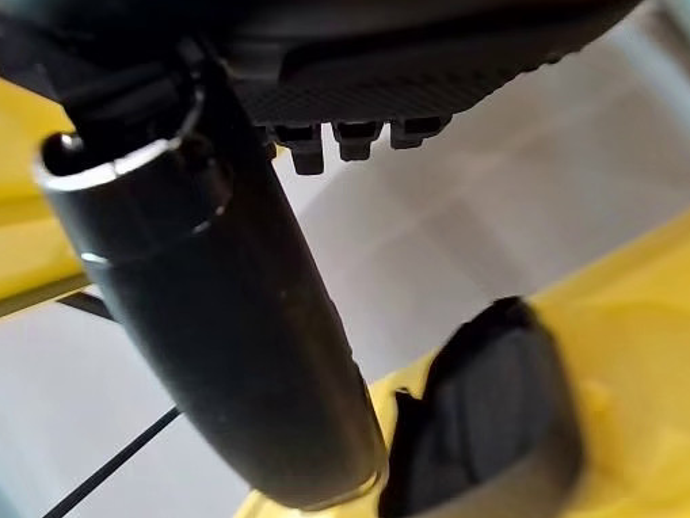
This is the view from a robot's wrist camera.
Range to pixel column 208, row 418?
Relative to the camera, pixel column 208, row 418 sits at a depth of 6.2 cm.

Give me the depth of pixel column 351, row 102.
The camera is separated from pixel column 351, row 102 by 6.5 cm.

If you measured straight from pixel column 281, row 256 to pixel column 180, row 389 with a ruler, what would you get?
Measured in 3D, the distance from pixel column 281, row 256 to pixel column 180, row 389 is 2.5 cm.

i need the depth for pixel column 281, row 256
Judging by eye, pixel column 281, row 256 is 5.7 cm from the camera.

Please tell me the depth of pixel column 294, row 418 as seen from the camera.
The distance from the camera to pixel column 294, row 418 is 6.4 cm.

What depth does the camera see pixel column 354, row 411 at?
The camera sees pixel column 354, row 411 at a depth of 7.2 cm.

